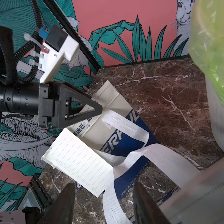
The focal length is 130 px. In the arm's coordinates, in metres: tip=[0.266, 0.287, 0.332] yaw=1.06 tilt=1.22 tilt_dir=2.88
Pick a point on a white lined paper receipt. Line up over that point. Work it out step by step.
White lined paper receipt: pixel (78, 165)
Spot straight below the gripper: (176, 212)
Gap right in the image ≈ -0.122 m
Gap up in the image ≈ 0.064 m
Image right, in the arm's axes = (cos(yaw), sin(yaw)) = (cos(1.06), sin(1.06)) = (0.489, 0.872)
Image up, in the arm's axes = (-sin(yaw), cos(yaw)) = (-0.872, 0.489)
Move = gap right × image right + gap up × image up = -0.122 × (0.489, 0.872) + 0.064 × (-0.872, 0.489) = (-0.115, -0.075) m
Target = tip + move = (0.266, 0.287) + (-0.115, -0.075) = (0.151, 0.212) m
Distance to move = √((-0.115)² + (-0.075)²) = 0.137 m
Already lined up (within 0.02 m)? 0.137 ≥ 0.02, so no
